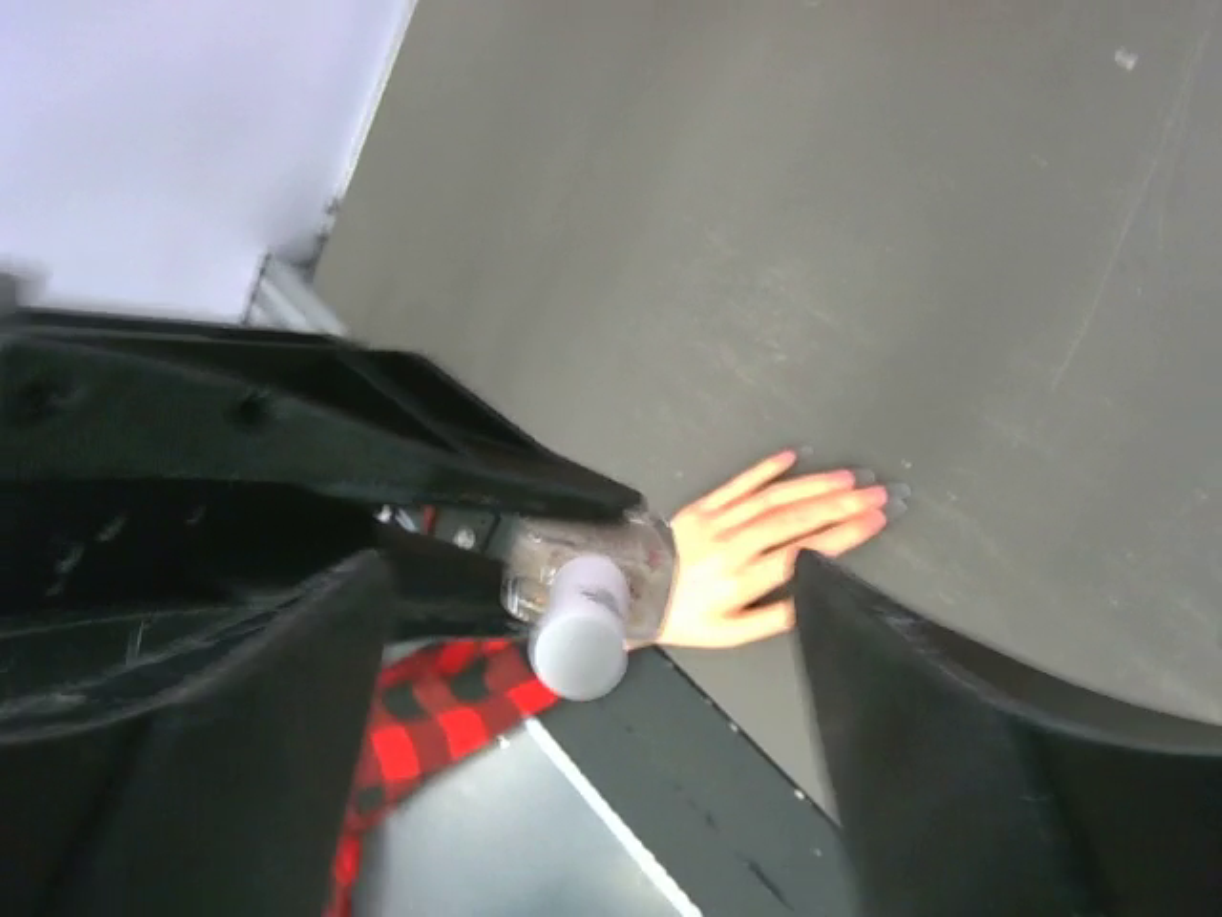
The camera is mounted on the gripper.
How wide does the hand have to open to take the small bottle? Measure in centimetres. Digits only. 3
Distance of the small bottle from the lens? Measure in centimetres. Digits only. 13
